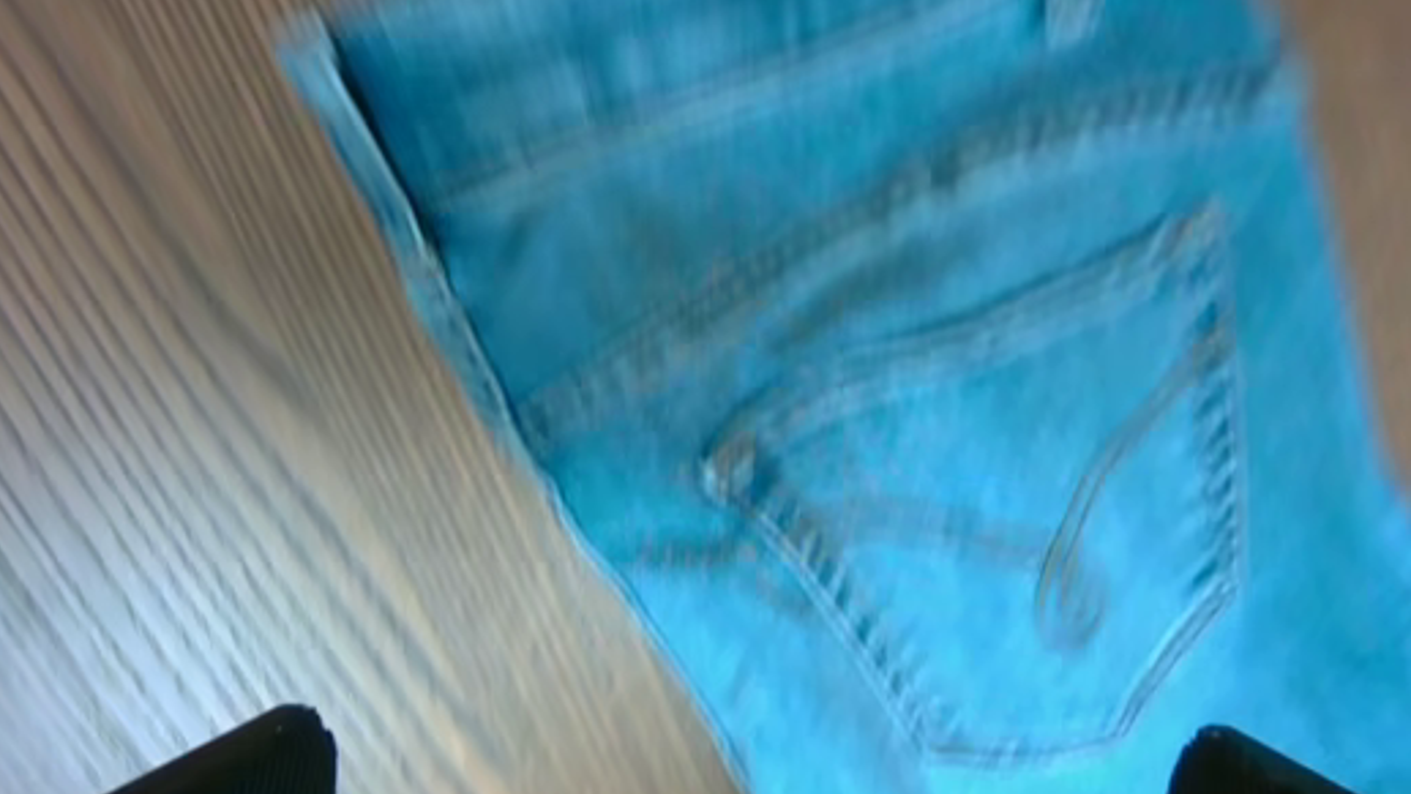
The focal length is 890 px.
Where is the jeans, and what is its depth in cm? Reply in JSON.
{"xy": [850, 219], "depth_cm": 23.8}
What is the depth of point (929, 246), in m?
0.243
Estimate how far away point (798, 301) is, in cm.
24.0
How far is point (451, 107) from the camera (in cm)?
21.7
